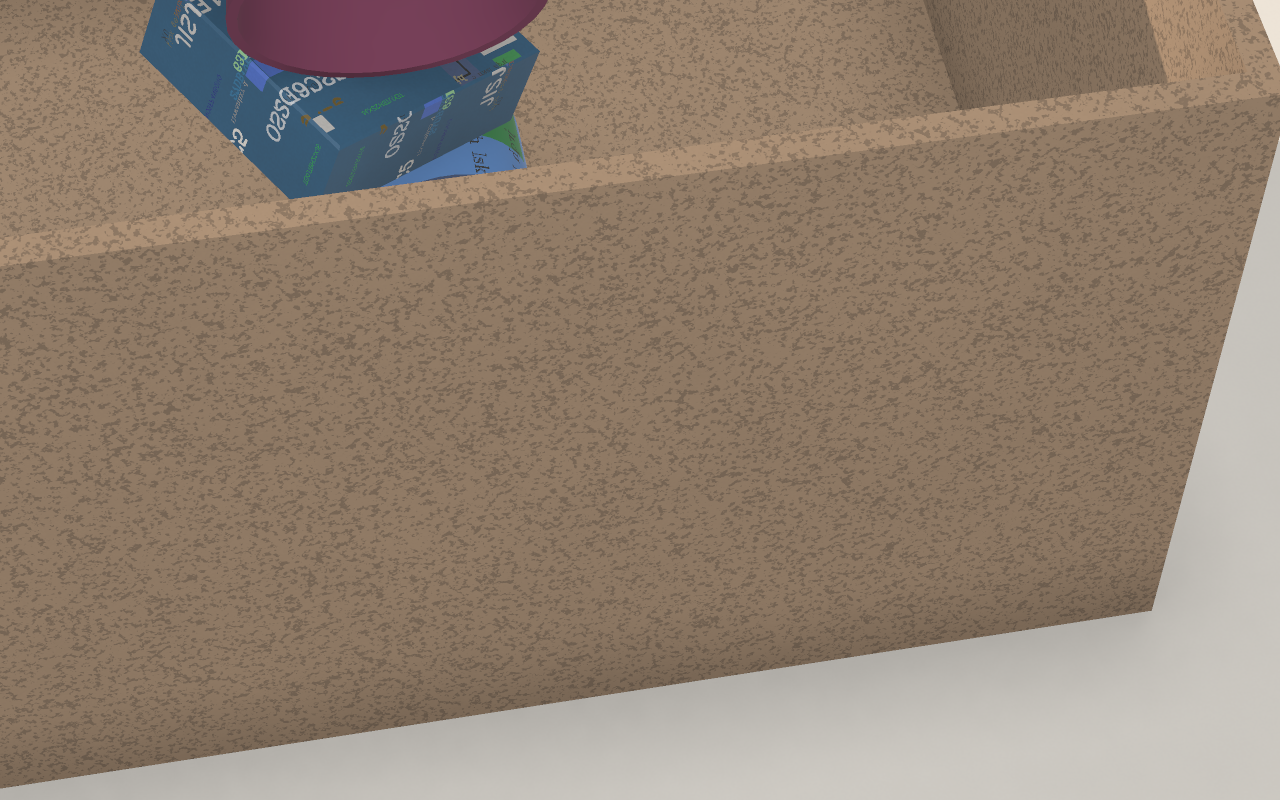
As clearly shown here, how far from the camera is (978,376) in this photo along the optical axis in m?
0.831

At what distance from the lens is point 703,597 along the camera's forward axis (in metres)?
0.889

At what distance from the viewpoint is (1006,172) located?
76.7cm

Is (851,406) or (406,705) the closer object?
(851,406)

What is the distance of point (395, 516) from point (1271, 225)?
0.334 metres

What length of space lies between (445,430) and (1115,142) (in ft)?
0.577

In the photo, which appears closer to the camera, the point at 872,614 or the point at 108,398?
the point at 108,398

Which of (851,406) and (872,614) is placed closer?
(851,406)

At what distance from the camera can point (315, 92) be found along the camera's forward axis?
914 mm

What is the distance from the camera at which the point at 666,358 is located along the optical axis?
2.623ft

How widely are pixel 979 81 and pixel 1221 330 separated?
0.204 meters

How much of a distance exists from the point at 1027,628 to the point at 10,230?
332 millimetres

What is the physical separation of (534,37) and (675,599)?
0.248m

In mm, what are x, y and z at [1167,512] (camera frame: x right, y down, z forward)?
(144, 31, 900)

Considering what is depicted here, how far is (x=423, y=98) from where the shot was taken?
36.47 inches

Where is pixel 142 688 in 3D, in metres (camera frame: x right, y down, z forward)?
(-0.131, 0.076, 0.872)

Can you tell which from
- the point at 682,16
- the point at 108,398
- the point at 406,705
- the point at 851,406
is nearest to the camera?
the point at 108,398

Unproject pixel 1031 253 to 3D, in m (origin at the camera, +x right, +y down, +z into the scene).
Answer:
(0.094, -0.035, 0.794)

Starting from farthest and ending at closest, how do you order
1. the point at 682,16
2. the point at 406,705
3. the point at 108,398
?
the point at 682,16 → the point at 406,705 → the point at 108,398

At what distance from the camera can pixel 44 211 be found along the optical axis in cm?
101.5

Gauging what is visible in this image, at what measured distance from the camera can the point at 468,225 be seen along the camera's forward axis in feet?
2.444

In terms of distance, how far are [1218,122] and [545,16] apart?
0.348 metres

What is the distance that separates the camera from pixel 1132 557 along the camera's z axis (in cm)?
91.5
